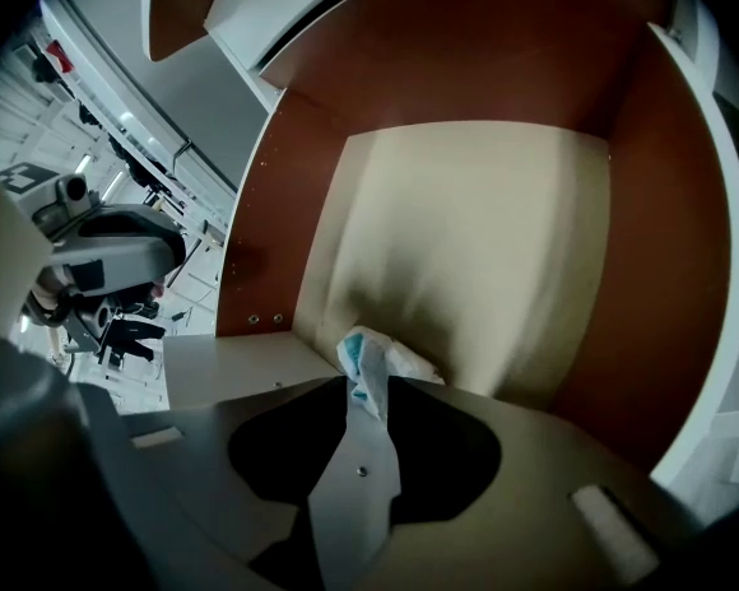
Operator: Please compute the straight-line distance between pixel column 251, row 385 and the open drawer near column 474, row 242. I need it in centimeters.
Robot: The distance from pixel column 251, row 385 to the open drawer near column 474, row 242 is 21.5 cm.
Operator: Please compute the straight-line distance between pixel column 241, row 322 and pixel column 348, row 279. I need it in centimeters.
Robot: The distance from pixel column 241, row 322 to pixel column 348, row 279 is 13.5 cm.
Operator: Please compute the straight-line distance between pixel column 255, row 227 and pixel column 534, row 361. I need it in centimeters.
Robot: The distance from pixel column 255, row 227 to pixel column 534, row 361 is 26.6 cm.
